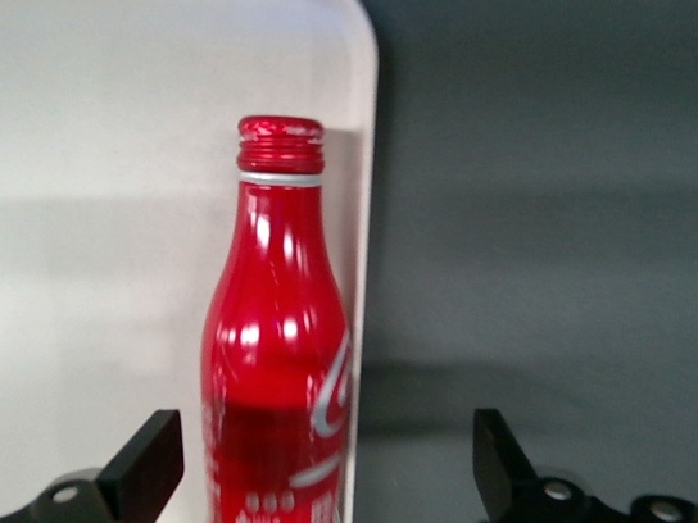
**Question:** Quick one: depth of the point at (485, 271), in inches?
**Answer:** 8.4 in

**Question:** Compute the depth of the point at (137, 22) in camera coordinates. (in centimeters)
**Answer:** 19.3 cm

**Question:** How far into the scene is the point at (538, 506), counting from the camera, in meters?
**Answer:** 0.091 m

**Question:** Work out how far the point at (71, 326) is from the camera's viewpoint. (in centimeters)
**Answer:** 21.8 cm

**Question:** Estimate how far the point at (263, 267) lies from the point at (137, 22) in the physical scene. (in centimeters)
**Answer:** 11.4 cm

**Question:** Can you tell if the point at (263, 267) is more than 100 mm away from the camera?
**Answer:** yes

